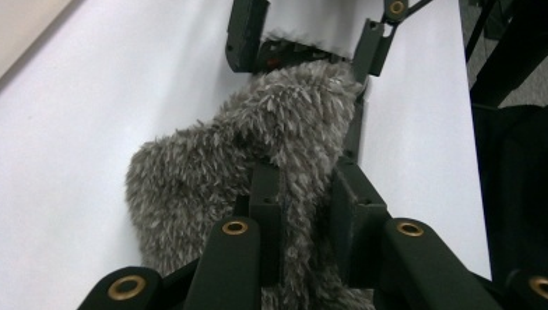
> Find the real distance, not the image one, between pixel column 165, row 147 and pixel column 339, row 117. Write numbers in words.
six centimetres
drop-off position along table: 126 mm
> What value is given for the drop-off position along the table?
The drop-off position is given as 126 mm.
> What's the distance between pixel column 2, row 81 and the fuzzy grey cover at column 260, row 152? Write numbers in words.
twenty-one centimetres
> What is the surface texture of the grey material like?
It is shaggy and furry, with short tufts all over.
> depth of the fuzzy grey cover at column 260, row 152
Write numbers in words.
ten centimetres
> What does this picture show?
Black robot grippers are handling a fluffy grey piece of material over a white table.
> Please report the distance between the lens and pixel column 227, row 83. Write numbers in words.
twenty-one centimetres
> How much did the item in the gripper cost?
The photo doesn't show what it cost, so I can't tell.
